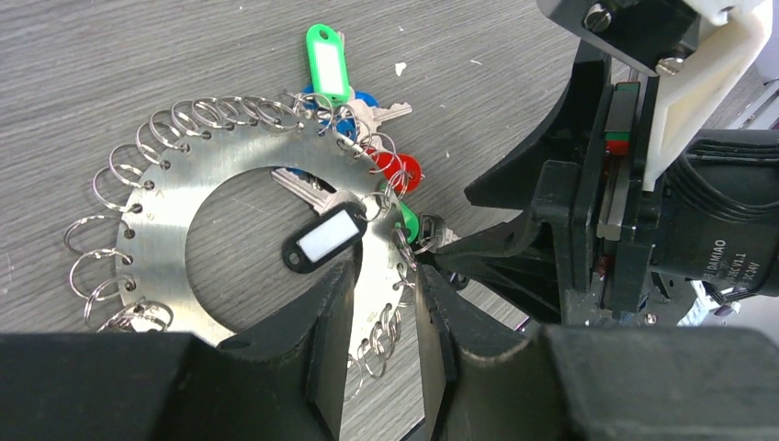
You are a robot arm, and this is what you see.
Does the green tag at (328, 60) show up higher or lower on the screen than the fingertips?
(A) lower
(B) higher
B
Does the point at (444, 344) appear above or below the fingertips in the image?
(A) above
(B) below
B
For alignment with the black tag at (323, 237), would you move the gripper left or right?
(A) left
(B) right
A
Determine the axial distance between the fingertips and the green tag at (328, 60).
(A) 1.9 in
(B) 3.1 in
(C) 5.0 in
C
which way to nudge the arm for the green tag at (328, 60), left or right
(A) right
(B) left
B
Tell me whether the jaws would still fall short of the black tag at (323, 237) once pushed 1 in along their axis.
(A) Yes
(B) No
A
